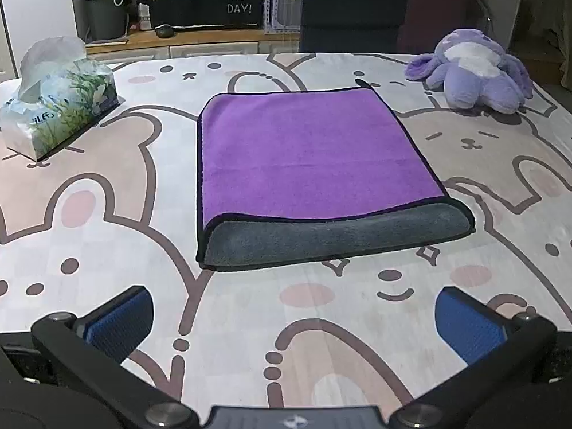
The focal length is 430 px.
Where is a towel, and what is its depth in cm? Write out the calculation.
Pixel: (318, 150)
Endpoints: (196, 183), (435, 174)
Size in the image = √((435 − 196)² + (183 − 174)²) = 239 px
Real size ≈ 29.6 cm
Distance from the camera = focal length × real size / size in the image = 430 × 29.6 / 239 = 53.3 cm
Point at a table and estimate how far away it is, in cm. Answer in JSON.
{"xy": [553, 184], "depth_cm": 53.4}
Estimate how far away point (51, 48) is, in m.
0.514
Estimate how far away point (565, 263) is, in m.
0.422
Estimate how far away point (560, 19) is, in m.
2.579
